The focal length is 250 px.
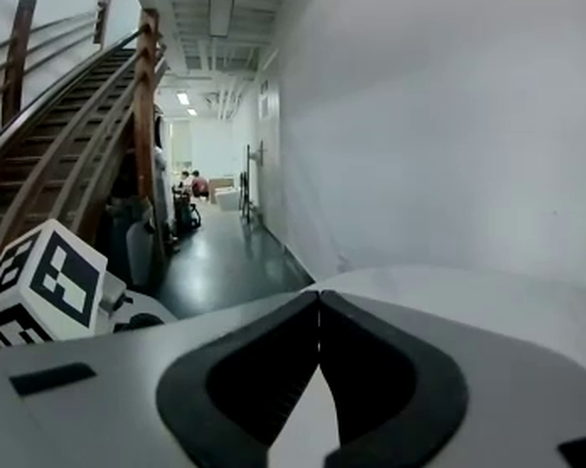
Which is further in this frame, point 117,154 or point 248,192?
point 248,192

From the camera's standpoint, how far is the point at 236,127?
4.468 metres

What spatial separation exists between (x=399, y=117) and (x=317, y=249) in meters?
1.207

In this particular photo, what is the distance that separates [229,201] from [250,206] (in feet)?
1.840

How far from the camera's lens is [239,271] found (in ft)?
8.038

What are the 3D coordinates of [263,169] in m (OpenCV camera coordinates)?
(-0.434, -0.915, 3.574)

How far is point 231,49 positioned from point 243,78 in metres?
0.615

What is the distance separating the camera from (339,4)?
980mm

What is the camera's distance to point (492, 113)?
456 mm

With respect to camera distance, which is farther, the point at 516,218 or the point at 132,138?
the point at 132,138

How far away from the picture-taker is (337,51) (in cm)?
111.0

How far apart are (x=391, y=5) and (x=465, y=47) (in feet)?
1.384

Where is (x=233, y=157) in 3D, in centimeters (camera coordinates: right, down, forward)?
(-117.0, -143.1, 470.8)

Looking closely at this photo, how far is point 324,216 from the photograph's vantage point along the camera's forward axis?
1.644 metres

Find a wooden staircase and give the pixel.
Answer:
(36, 135)

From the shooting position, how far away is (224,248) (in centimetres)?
309.5

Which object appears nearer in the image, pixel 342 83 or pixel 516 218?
pixel 516 218

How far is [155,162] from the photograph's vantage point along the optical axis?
2463 mm
